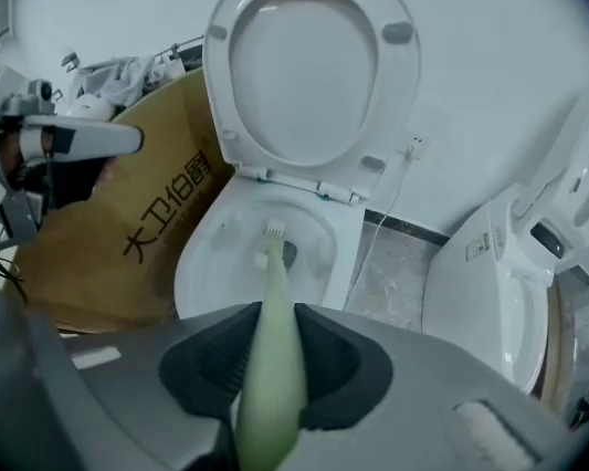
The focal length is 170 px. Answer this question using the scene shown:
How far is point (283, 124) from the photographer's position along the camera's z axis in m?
0.28

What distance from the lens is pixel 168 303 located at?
0.45m

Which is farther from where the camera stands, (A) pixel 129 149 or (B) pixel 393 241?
(B) pixel 393 241

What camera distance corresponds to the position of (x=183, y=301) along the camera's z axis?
28.8 centimetres

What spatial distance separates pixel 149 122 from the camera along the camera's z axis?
8.83 inches

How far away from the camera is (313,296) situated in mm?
394

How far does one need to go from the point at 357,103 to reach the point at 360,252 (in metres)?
0.66

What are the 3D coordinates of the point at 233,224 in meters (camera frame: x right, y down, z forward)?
(-0.167, -0.028, 0.440)

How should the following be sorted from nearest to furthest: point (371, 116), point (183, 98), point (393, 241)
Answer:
1. point (371, 116)
2. point (183, 98)
3. point (393, 241)

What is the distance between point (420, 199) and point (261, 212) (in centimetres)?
62.2

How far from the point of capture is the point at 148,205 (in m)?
0.30

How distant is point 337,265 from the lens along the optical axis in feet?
1.08

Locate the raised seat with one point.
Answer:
(312, 62)

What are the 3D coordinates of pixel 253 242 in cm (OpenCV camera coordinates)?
(-12.3, 2.2, 49.4)

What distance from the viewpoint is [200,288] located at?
34.4 cm

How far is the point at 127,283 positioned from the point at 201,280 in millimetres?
201

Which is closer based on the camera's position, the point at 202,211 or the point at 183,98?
the point at 183,98

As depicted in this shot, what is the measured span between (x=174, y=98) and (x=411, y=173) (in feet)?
2.40
